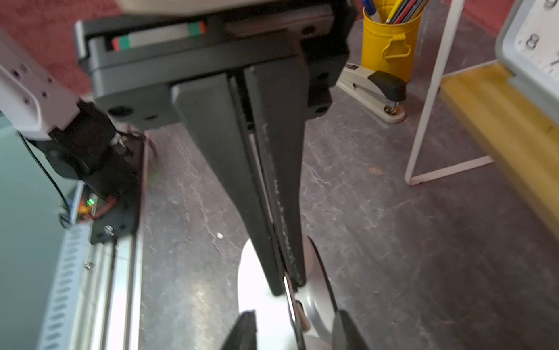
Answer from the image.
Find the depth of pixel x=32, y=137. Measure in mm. About 339 millimetres.
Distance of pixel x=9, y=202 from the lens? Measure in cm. Maybe 51.2 centimetres.
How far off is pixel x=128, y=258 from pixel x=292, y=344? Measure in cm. approx 37.1 centimetres
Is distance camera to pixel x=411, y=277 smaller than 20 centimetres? No
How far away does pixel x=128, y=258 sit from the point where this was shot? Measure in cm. Depth: 40.2 centimetres.
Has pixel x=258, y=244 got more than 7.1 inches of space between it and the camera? No
